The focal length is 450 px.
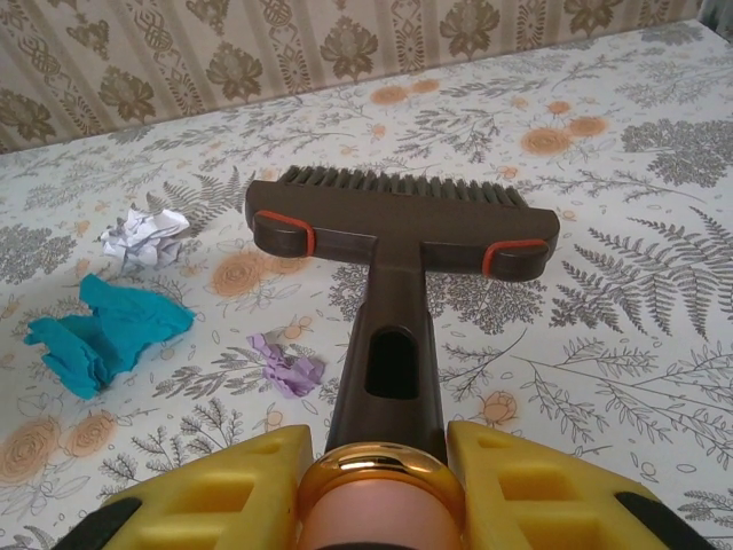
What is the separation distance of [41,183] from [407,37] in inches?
17.49

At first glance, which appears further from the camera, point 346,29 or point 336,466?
point 346,29

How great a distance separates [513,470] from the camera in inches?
2.82

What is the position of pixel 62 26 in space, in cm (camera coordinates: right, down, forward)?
(-34.1, -27.5, 49.1)

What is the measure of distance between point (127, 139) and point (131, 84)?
0.250ft

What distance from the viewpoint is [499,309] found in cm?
28.5

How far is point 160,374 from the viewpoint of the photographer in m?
0.298

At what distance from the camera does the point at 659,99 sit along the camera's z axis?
398 millimetres

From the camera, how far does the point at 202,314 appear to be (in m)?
0.326

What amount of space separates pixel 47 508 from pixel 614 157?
0.456 meters

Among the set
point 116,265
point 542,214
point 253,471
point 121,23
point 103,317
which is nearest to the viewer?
point 253,471

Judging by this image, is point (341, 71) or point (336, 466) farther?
point (341, 71)

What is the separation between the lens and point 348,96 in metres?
0.496

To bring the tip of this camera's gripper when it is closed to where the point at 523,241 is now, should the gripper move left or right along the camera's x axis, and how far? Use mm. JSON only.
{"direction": "right", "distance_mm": 62}

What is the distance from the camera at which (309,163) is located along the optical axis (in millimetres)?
426

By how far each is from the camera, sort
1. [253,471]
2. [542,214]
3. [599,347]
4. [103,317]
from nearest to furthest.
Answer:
[253,471] < [542,214] < [599,347] < [103,317]

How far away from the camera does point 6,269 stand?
400 mm

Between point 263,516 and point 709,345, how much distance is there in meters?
0.276

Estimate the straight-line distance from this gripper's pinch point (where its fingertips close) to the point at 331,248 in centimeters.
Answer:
10.2

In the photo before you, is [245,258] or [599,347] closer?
[599,347]

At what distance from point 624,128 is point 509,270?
285 mm

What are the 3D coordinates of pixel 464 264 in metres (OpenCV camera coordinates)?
(0.038, -0.004, 0.181)

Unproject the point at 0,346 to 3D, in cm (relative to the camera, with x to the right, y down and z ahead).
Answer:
(-28.4, 5.5, 33.9)

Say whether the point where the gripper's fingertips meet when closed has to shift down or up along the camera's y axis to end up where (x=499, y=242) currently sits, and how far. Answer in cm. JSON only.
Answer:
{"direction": "up", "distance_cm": 4.9}

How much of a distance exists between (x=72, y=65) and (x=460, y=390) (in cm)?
57.5

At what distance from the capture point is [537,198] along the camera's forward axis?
0.343 metres

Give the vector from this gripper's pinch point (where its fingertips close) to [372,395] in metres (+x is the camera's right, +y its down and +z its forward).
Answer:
(-0.001, -0.010, 0.000)
